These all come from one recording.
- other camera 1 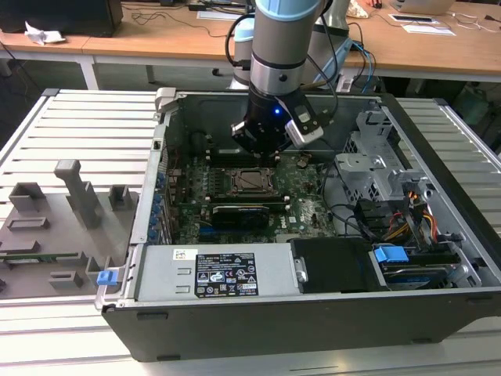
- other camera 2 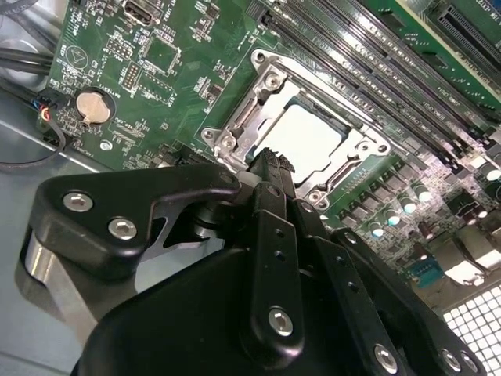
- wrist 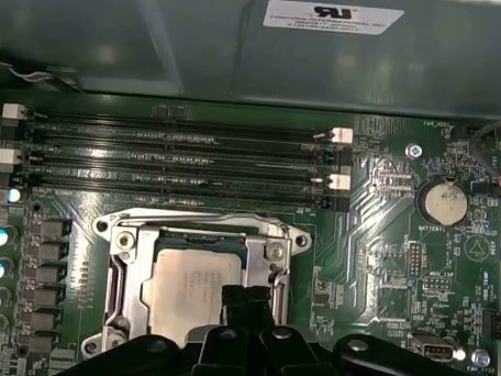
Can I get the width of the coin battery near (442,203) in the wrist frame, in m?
0.023
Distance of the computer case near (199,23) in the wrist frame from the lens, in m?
0.112
